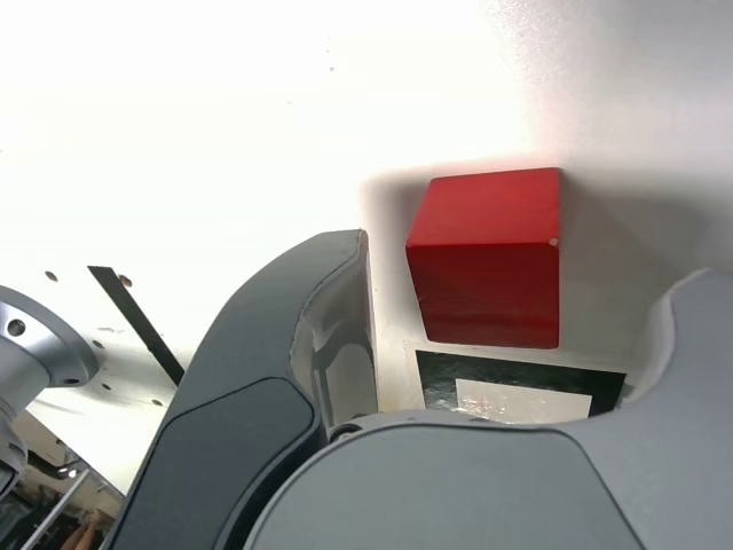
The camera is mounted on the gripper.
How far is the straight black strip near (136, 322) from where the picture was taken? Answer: about 11.2 in
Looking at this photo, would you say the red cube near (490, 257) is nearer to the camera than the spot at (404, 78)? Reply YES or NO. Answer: YES
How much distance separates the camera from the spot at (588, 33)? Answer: about 4.4 in
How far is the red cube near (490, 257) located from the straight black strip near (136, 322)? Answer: about 9.8 in
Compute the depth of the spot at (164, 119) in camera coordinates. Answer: about 6.8 in
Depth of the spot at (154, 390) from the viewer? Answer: about 13.7 in
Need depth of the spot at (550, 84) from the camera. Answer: about 4.8 in
